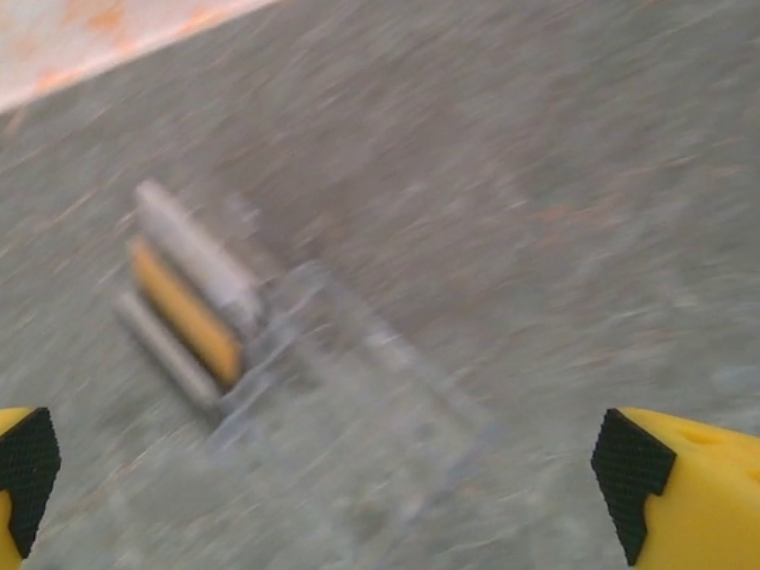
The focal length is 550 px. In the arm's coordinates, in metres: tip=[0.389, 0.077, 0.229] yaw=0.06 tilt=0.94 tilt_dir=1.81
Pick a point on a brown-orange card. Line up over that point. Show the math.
Brown-orange card: at (184, 308)
Going straight down, the gripper lands at: (425, 481)
Error right in the picture ≈ -0.110 m
Error up in the picture ≈ 0.079 m
Picture right, in the arm's axes = (cos(yaw), sin(yaw)) = (cos(0.06), sin(0.06)) = (0.998, 0.060)
Picture up, in the arm's axes = (-sin(yaw), cos(yaw)) = (-0.060, 0.998)
Move = error right × picture right + error up × picture up = -0.110 × (0.998, 0.060) + 0.079 × (-0.060, 0.998) = (-0.115, 0.072) m
Target = tip + move = (0.389, 0.077) + (-0.115, 0.072) = (0.274, 0.149) m
Distance to move = √((-0.115)² + 0.072²) = 0.136 m
Lined up already (within 0.02 m)? 0.136 ≥ 0.02, so no
